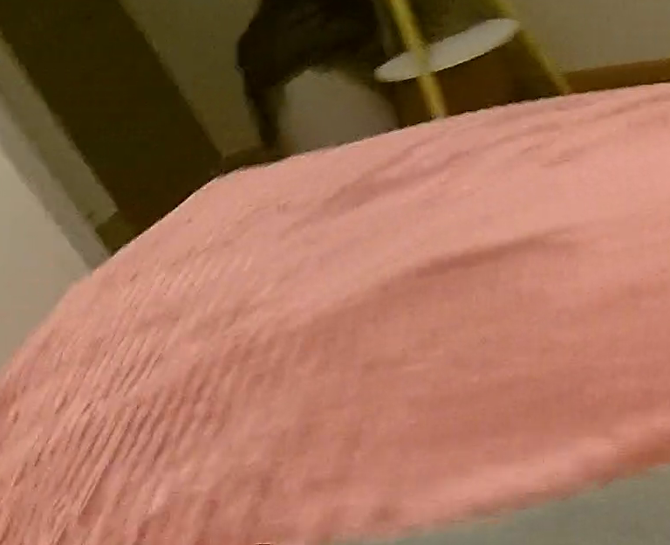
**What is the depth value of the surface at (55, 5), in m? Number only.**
2.31

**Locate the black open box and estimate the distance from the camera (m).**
not in this picture

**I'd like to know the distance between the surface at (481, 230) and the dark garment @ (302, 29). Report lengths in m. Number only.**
1.46

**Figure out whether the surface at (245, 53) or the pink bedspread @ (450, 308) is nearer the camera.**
pink bedspread @ (450, 308)

